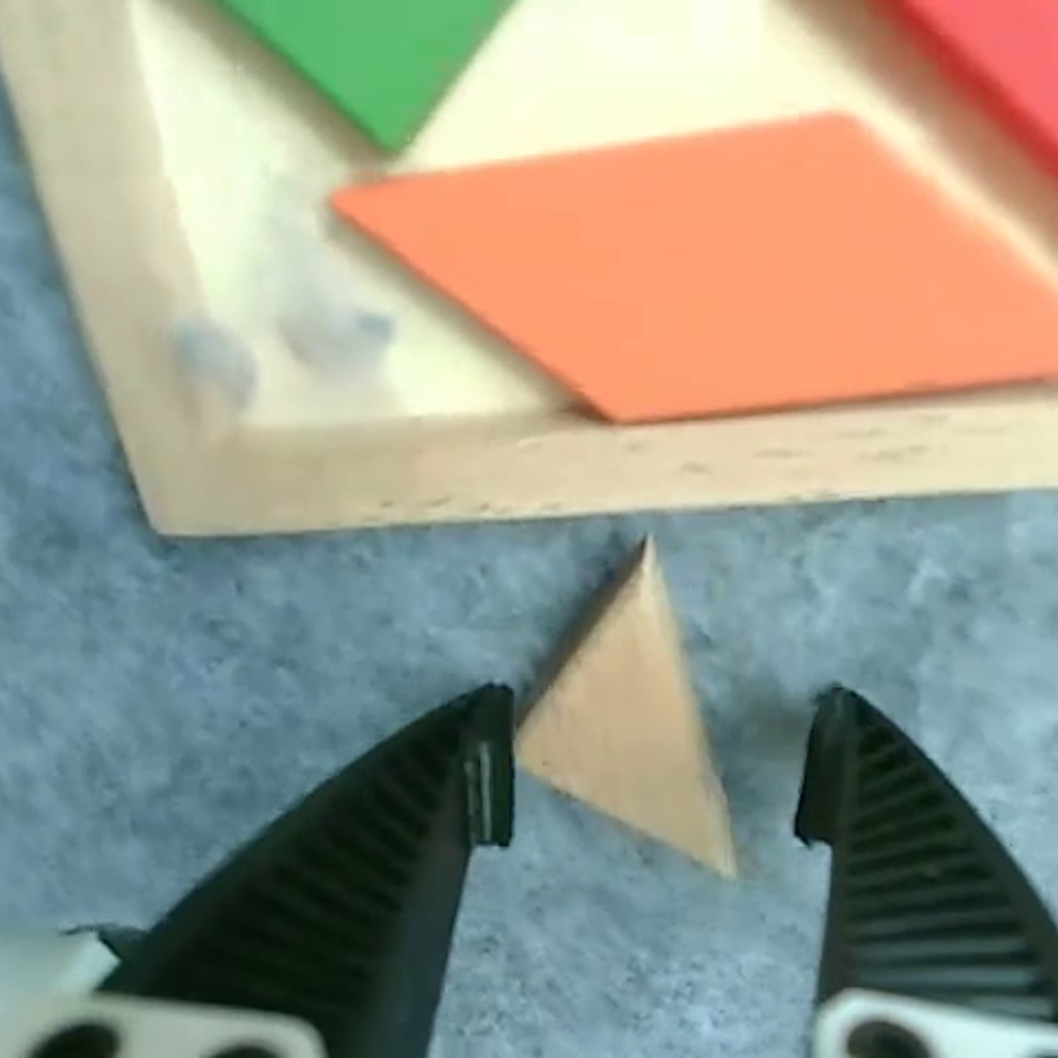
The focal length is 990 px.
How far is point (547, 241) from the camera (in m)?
0.09
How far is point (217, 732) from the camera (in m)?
0.13
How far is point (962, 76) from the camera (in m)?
0.09
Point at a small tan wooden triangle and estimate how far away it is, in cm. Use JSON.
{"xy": [629, 735], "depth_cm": 12.0}
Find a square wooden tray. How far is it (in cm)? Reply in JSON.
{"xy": [728, 461], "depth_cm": 10.0}
